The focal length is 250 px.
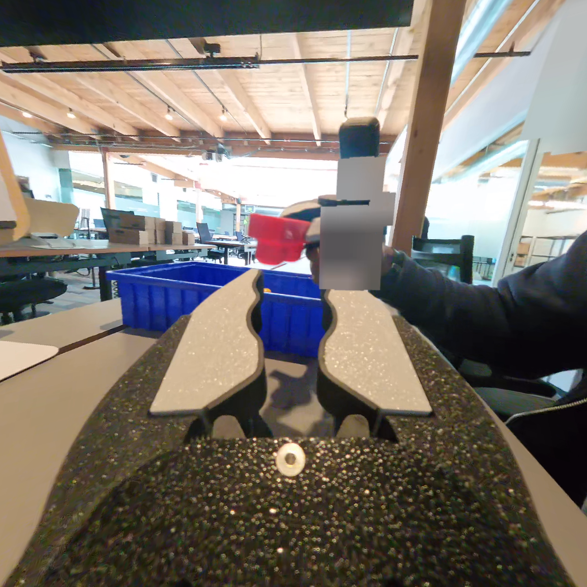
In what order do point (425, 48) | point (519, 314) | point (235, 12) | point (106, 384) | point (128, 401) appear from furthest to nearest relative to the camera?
point (235, 12) > point (425, 48) > point (519, 314) > point (106, 384) > point (128, 401)

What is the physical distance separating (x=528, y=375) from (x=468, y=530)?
456 millimetres

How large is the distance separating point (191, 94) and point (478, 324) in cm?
613.3

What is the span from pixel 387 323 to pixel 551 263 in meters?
0.41

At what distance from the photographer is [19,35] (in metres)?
2.08

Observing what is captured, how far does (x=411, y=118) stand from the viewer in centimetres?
157.6

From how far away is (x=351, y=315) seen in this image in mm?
92

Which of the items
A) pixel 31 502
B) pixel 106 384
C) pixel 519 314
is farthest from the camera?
pixel 519 314

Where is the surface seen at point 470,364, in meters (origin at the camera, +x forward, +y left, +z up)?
(0.873, -0.625, -0.252)

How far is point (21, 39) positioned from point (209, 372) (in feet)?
12.32

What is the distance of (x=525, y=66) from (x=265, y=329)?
13.191 ft

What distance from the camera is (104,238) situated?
3761 millimetres

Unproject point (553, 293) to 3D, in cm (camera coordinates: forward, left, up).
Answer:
(32.4, -34.1, 0.0)

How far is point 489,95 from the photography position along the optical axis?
3.08 meters

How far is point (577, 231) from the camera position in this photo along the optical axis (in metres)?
3.64

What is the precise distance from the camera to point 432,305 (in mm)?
371

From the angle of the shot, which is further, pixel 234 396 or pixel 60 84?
pixel 60 84

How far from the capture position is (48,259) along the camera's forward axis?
1490 mm

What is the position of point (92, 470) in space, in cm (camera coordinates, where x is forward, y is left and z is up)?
(5.1, 4.1, -3.6)

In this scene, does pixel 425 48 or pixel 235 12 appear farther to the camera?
pixel 235 12

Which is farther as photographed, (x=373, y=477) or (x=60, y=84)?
(x=60, y=84)

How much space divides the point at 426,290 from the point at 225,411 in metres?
0.37

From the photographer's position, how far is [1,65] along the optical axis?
3605 mm
